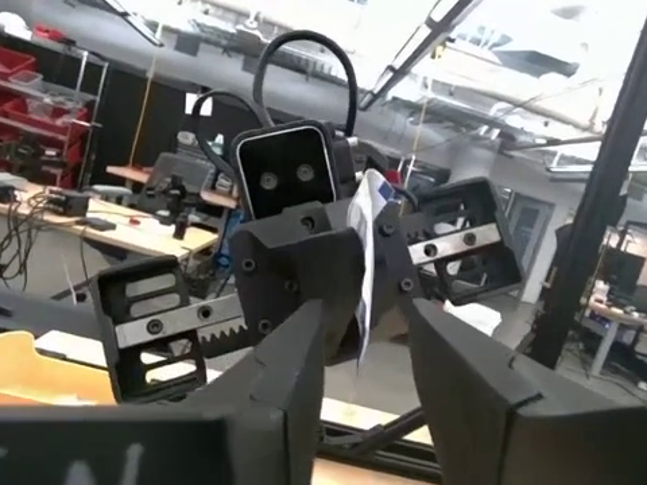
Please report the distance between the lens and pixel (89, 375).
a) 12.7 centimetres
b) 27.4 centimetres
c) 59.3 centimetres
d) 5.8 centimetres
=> c
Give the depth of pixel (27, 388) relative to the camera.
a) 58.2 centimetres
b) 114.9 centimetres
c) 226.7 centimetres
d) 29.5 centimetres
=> a
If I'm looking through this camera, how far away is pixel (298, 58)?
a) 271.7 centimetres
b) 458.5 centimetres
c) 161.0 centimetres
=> b
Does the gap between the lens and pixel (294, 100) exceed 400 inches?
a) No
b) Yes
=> a
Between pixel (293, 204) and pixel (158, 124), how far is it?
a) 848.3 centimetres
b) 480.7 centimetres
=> b
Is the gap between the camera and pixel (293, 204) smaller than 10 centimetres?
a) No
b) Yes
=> a
